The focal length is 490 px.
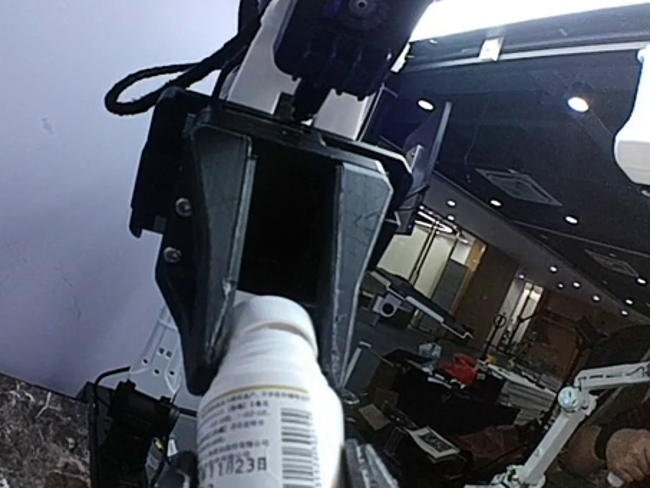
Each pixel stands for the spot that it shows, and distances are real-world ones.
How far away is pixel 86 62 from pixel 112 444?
0.57 metres

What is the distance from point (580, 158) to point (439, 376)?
233.3 centimetres

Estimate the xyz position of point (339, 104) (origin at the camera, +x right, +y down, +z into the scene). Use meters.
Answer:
(0.006, -0.051, 0.175)

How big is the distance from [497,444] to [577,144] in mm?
2606

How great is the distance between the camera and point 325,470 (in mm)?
83

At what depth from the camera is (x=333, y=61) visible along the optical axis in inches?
5.42

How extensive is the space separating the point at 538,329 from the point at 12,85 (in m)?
5.32

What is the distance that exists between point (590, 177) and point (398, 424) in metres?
2.90

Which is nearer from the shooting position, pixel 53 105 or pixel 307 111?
pixel 307 111

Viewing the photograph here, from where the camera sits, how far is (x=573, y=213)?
16.240 ft

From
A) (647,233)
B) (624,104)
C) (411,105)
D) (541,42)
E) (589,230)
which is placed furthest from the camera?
(589,230)

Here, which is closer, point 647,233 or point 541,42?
point 541,42

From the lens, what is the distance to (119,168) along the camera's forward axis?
727 millimetres

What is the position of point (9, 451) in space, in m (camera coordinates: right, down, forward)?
(-0.383, 0.270, 0.489)

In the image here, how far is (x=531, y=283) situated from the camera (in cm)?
512.0

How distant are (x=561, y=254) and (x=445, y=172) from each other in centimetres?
167.2

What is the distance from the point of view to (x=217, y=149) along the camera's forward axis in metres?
0.15

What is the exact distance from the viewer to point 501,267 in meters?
5.13

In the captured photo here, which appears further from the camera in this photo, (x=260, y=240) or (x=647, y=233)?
(x=647, y=233)

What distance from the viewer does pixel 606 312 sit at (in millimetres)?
5226

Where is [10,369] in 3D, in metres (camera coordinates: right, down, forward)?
(-0.532, 0.228, 0.707)

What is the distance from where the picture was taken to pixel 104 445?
1.926ft

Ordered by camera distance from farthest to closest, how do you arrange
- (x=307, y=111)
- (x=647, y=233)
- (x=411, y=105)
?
(x=647, y=233), (x=411, y=105), (x=307, y=111)
